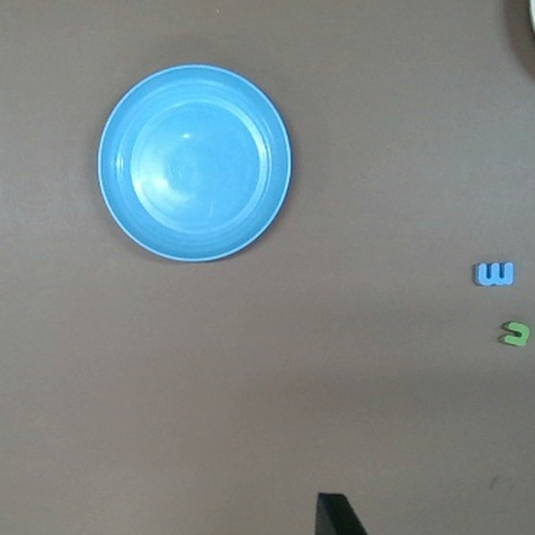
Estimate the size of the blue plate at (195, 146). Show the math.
True size ≈ 19.9 cm
Opposite edges: (194, 65), (194, 260)
Apparent size = 260 − 65 = 195 px
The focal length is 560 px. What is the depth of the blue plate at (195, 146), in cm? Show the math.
Distance from the camera = focal length × true size / apparent size = 560 × 19.9 / 195 = 57.1 cm
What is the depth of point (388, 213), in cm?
60.1
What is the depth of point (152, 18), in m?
0.587
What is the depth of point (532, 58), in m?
0.576
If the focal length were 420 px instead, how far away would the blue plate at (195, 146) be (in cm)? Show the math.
Distance from the camera = focal length × true size / apparent size = 420 × 19.9 / 195 = 42.9 cm
